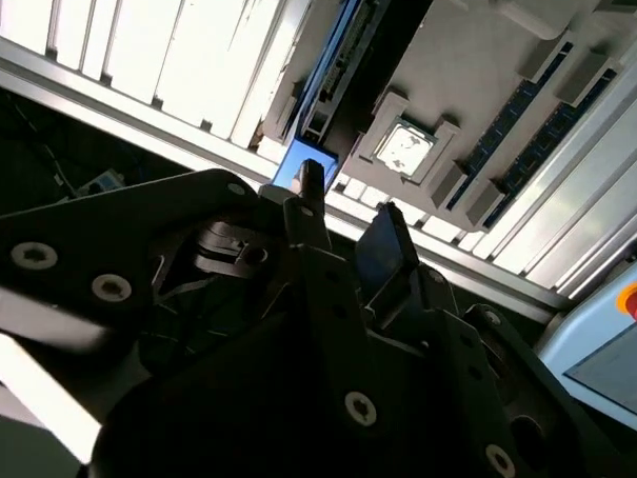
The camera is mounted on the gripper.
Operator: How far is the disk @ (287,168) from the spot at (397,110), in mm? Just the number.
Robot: 158
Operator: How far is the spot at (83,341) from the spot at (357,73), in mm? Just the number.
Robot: 133
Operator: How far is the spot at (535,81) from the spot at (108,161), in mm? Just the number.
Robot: 1232
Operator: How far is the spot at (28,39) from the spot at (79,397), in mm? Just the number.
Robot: 333
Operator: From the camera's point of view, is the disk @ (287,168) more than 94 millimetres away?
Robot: Yes
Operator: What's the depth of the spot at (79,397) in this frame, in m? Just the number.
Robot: 0.06
